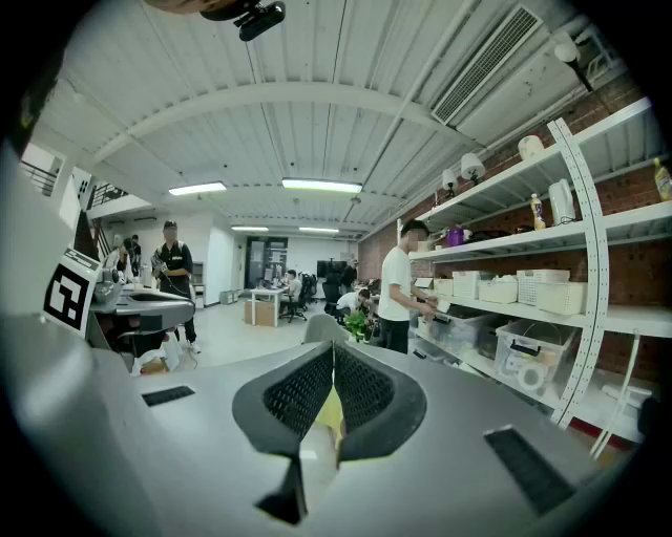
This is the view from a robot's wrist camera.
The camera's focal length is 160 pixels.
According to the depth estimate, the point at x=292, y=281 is 3.8 m from the camera.
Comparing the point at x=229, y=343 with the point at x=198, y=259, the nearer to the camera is the point at x=229, y=343.
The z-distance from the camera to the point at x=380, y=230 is 4.5 m.
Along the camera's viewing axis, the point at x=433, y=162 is 1.9 m out.
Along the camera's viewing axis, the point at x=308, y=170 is 2.4 m out.
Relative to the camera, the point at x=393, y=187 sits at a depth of 2.8 m.
